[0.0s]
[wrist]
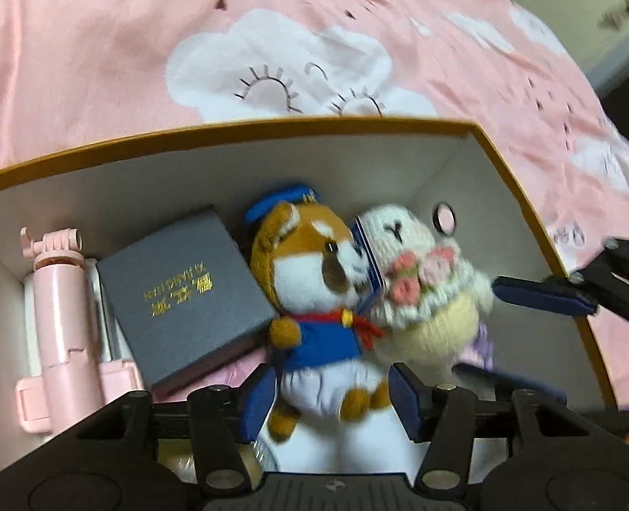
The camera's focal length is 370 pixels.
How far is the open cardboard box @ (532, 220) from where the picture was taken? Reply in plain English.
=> Looking through the camera, the open cardboard box @ (532, 220) is about 7.1 inches away.
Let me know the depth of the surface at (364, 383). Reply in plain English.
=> The estimated depth of the surface at (364, 383) from the camera is 7.0 inches.
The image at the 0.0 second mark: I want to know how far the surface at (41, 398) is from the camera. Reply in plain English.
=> The image puts the surface at (41, 398) at a depth of 5.3 inches.
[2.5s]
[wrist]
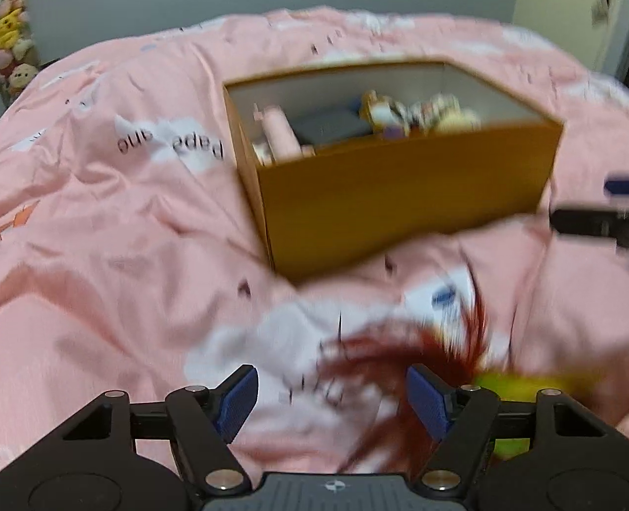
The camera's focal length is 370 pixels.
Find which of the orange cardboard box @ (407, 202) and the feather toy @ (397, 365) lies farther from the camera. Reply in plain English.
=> As for the orange cardboard box @ (407, 202) and the feather toy @ (397, 365), the farther away is the orange cardboard box.
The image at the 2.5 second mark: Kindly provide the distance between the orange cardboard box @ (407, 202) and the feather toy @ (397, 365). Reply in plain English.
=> As the crow flies, the orange cardboard box @ (407, 202) to the feather toy @ (397, 365) is 5.5 inches.
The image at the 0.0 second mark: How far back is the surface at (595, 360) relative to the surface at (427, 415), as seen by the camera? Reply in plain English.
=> The distance from the camera to the surface at (595, 360) exceeds that to the surface at (427, 415) by 2.1 inches.
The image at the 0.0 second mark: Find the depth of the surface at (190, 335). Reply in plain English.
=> Looking through the camera, the surface at (190, 335) is about 6.4 inches away.
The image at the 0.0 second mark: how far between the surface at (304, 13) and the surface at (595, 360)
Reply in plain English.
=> A straight line from the surface at (304, 13) to the surface at (595, 360) would be 13.8 inches long.
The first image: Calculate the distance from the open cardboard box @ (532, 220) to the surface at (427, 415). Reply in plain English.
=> The Euclidean distance from the open cardboard box @ (532, 220) to the surface at (427, 415) measures 5.6 inches.
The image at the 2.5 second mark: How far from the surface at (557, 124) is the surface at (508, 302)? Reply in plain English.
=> The segment joining the surface at (508, 302) and the surface at (557, 124) has a length of 7.1 inches.
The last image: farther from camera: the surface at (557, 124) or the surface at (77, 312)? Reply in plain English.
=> Seen from the camera, of the surface at (557, 124) and the surface at (77, 312) the further one is the surface at (557, 124).
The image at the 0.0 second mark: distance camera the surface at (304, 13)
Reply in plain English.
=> The surface at (304, 13) sits 11.3 inches from the camera.
